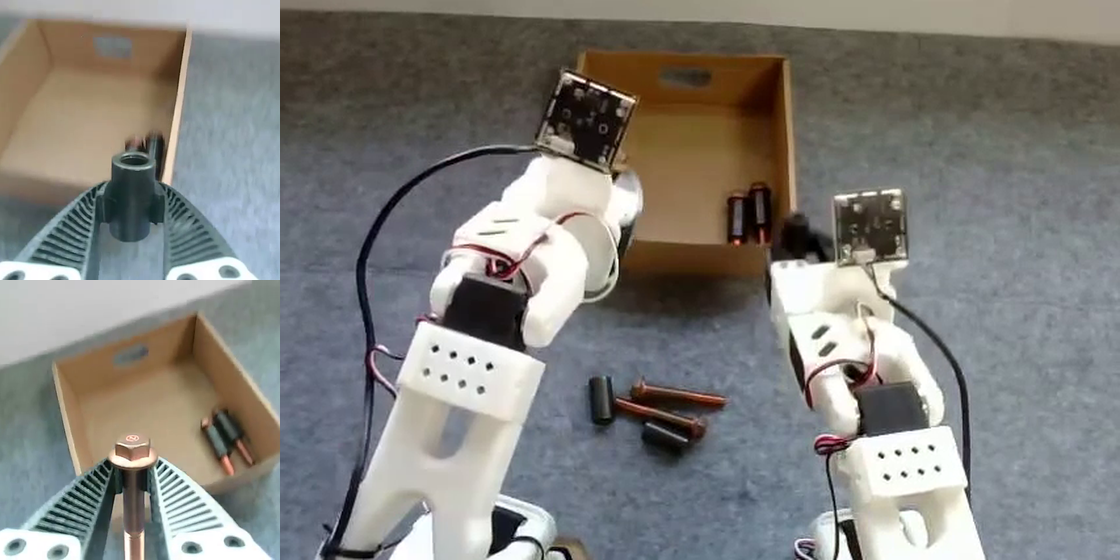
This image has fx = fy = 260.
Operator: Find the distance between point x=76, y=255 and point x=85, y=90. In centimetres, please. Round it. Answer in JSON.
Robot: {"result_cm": 29}
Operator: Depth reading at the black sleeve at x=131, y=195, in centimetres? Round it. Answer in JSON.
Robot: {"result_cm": 11}
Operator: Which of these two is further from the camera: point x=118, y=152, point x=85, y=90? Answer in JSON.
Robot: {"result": "point x=85, y=90"}
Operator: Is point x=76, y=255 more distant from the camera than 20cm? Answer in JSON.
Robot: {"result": false}
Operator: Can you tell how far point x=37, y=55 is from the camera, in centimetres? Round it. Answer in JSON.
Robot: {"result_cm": 33}
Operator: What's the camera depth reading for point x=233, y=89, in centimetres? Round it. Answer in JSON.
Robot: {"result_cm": 33}
